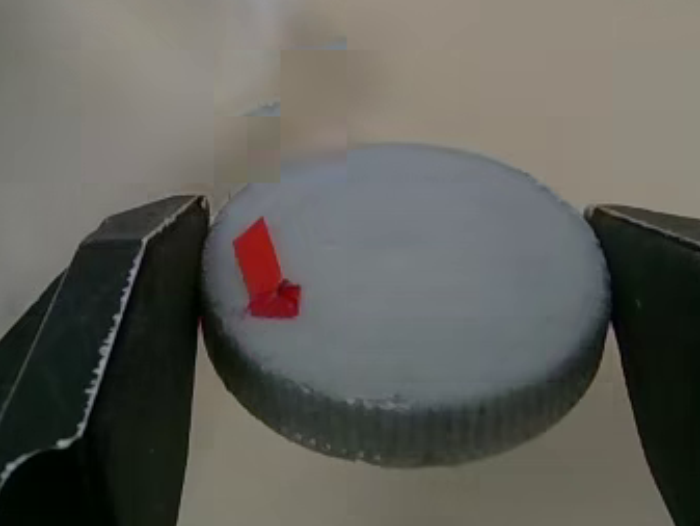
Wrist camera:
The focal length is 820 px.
1. Jaw opening for the lid?
About 4.3 cm.
2. What is the distance between the camera and the lid?
About 8.5 cm.
